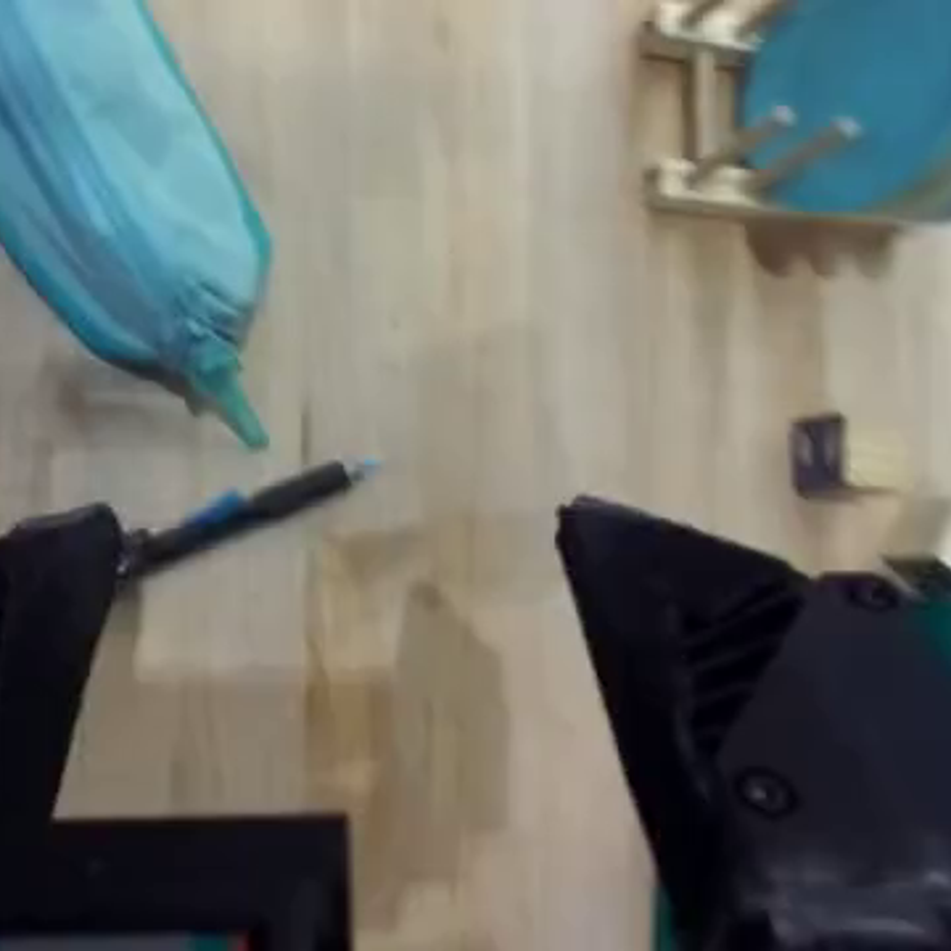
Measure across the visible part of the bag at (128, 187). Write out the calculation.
Real size: about 7.9 cm
Edges: (12, 253), (217, 138)
Size in pixels = sqrt((217 - 12)^2 + (253 - 138)^2) = 235 px
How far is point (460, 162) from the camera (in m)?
0.387
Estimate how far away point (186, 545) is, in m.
0.338
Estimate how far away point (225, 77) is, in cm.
36.8
